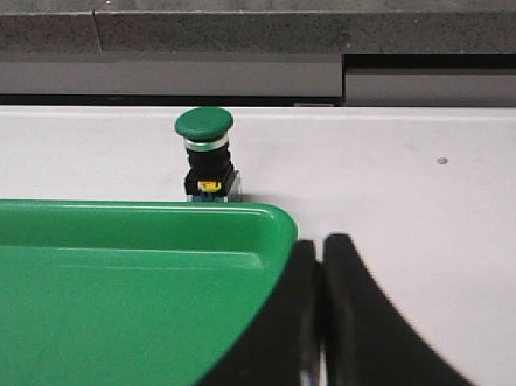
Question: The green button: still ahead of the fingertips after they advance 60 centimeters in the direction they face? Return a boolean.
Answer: false

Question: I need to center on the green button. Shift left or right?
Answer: Easy: left.

